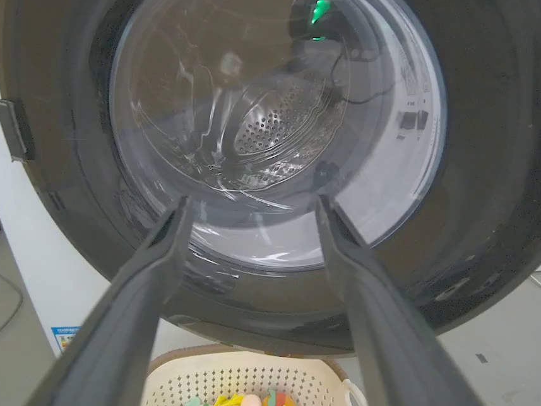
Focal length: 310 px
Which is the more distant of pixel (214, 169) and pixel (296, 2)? Pixel (214, 169)
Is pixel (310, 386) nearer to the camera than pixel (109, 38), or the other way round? Pixel (109, 38)
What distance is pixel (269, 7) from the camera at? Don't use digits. Thirty-one centimetres
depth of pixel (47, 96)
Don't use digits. Twenty-seven centimetres
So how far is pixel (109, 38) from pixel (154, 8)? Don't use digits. Five centimetres
